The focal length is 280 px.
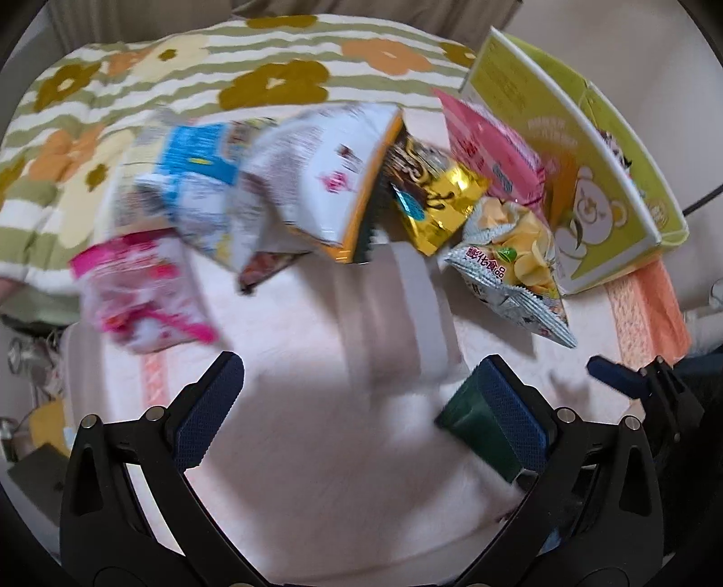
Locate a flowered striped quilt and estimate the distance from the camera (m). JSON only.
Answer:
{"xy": [180, 81], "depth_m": 0.484}

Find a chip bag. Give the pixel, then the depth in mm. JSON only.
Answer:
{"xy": [515, 267], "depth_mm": 138}

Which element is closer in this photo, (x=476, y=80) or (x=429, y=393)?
(x=429, y=393)

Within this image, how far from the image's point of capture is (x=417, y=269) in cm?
16.1

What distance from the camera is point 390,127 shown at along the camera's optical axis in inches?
5.27

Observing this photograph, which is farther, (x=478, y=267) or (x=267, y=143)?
(x=478, y=267)

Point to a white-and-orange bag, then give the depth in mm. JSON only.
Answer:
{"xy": [325, 181], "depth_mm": 103}

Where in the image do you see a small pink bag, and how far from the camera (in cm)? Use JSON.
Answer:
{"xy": [139, 294], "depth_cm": 11.8}

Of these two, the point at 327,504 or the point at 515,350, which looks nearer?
the point at 327,504

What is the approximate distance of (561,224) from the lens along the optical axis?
0.205 meters

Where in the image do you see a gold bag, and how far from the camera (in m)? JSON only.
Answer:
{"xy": [434, 199], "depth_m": 0.178}

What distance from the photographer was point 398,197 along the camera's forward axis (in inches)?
6.58

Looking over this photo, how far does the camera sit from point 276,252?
6.33 inches

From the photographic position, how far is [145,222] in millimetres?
134

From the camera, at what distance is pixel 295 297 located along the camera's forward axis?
6.92 inches

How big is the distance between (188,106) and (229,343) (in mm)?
593

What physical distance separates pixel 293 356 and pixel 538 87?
0.314 metres

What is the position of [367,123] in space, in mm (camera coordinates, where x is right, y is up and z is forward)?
(3, 78, 126)

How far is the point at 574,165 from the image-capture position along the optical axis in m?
0.174

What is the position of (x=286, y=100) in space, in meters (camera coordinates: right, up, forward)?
(-0.164, 0.386, 0.506)

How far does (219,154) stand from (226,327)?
4.18 inches

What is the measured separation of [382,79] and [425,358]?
2.439 ft
